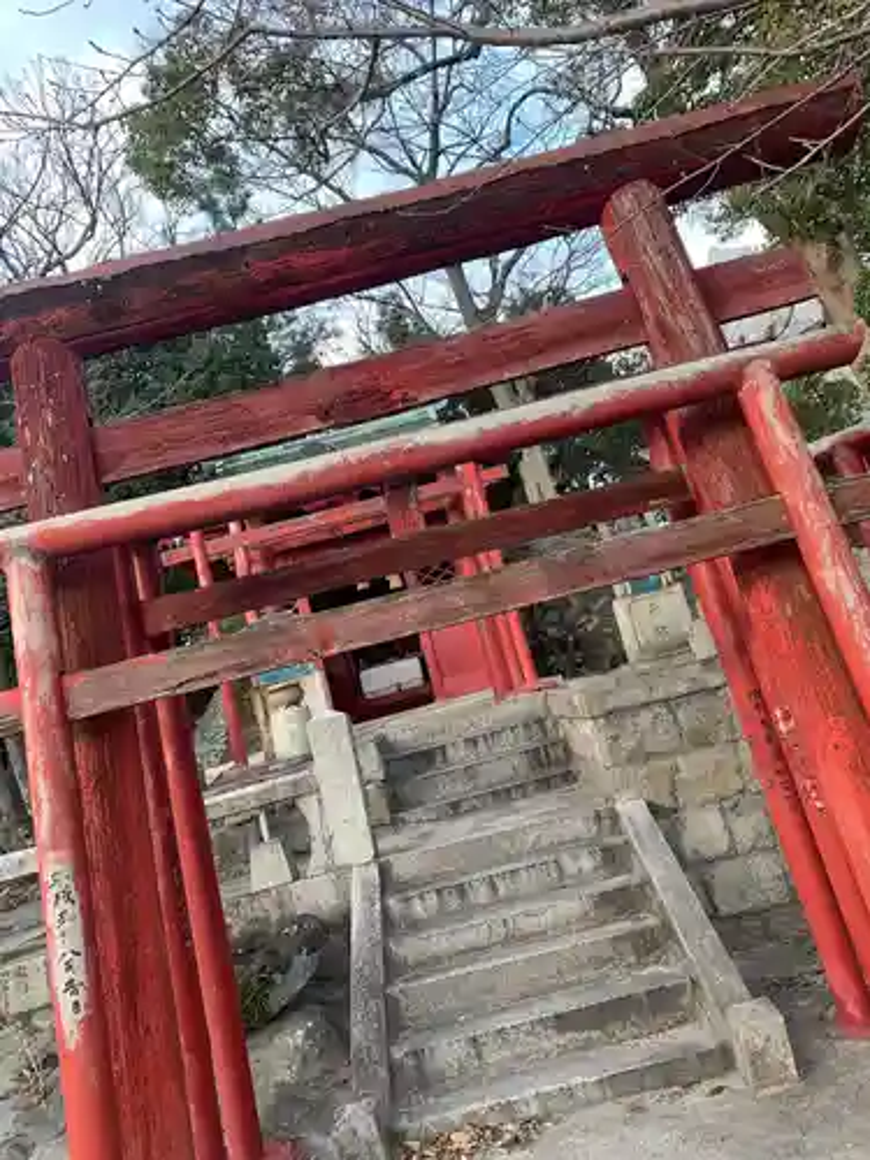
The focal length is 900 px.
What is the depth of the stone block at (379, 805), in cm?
710.0
